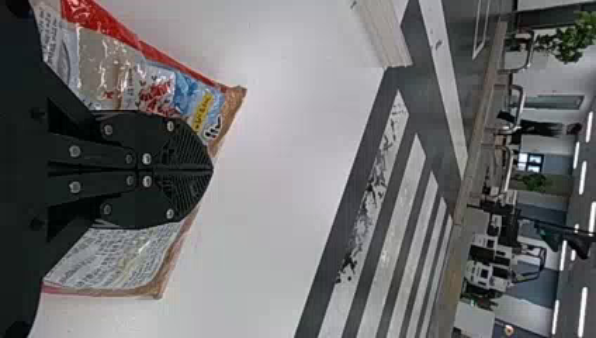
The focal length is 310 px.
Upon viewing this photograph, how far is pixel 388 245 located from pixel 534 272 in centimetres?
1108.0

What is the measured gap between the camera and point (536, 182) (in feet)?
38.708

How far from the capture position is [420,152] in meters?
3.382

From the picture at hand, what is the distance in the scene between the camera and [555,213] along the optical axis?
451.91 inches

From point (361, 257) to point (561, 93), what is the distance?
491.03 inches

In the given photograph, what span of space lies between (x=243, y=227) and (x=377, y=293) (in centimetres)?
290.4

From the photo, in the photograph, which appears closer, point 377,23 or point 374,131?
point 377,23

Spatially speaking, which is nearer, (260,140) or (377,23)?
(260,140)

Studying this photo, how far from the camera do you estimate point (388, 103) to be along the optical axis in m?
2.455

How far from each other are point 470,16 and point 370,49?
5028 millimetres

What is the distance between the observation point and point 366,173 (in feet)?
7.535

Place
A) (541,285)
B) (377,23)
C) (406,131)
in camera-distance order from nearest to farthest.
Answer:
(377,23) → (406,131) → (541,285)

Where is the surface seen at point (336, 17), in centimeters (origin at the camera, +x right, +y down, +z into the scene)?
(4.3, -18.9, 38.3)

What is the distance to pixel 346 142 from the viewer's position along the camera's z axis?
1.467ft

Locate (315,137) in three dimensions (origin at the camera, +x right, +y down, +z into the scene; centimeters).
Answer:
(1.6, -3.8, 38.1)

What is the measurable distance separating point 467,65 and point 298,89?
531.0cm

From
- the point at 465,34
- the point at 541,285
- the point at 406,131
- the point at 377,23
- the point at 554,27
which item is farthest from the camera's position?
the point at 541,285

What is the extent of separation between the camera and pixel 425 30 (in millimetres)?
2920

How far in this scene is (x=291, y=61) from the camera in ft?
1.073

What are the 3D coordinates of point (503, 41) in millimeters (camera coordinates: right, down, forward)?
(4732, -2966, 7118)

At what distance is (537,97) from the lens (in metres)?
11.258

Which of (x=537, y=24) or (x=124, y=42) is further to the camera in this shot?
(x=537, y=24)

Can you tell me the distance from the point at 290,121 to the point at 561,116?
14671 mm
